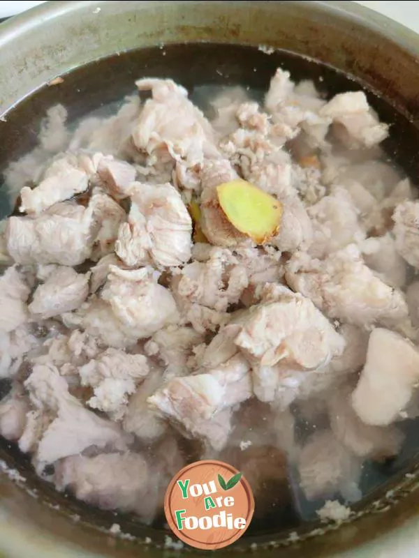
Say the depth of the raw meat piece seen at (347,289). Answer: Looks like 36.3 cm.
If I'm looking through this camera, how far away is the ginger slice seen at (250,209)? Answer: 37.8 cm, roughly.
Tell me which of the spot at pixel (211,281) and the spot at pixel (292,97) is more distant from the lens. Answer: The spot at pixel (292,97) is the farther one.
In the actual world, the ginger slice seen at (250,209) is how far from the spot at pixel (211,281)? Answer: The distance is about 4.1 cm.
